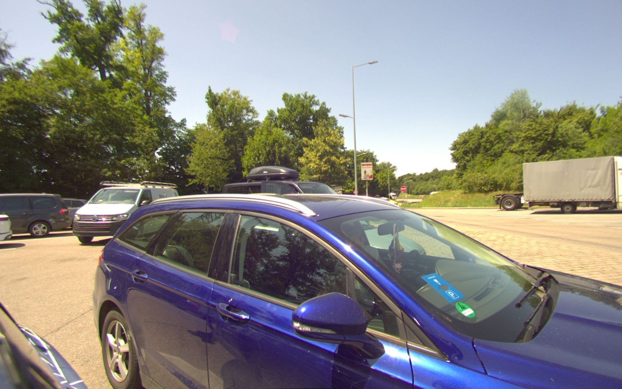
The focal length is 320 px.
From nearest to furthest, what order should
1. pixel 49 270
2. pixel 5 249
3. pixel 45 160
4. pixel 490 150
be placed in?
pixel 49 270 < pixel 5 249 < pixel 45 160 < pixel 490 150

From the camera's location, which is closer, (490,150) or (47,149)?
(47,149)

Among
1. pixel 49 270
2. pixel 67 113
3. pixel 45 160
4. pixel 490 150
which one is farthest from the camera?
pixel 490 150

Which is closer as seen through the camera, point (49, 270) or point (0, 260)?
point (49, 270)

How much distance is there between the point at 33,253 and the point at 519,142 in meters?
51.7

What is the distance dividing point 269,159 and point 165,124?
13.3 metres

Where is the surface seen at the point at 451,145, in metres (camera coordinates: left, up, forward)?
(-22.35, 7.20, 49.69)

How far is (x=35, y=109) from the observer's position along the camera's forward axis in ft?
82.8

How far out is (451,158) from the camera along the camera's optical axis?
5196 centimetres

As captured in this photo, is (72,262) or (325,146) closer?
(72,262)

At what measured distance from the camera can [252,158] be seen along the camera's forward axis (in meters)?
34.6

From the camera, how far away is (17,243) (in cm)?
1124

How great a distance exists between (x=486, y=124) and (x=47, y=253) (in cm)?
5441

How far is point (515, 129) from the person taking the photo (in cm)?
4498

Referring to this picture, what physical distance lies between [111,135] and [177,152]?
45.5 ft

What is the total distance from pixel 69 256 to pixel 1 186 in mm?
20102

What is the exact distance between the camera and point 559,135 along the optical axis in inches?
1406

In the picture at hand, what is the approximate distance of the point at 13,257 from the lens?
8408 millimetres

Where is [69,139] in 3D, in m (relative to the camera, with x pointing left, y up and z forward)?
(16.87, 3.76, 23.08)

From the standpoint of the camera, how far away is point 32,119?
2482cm

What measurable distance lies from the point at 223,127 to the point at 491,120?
40166mm

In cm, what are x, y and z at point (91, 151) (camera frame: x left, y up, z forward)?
(1818, 347, 2732)

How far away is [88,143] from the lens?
25.8 m
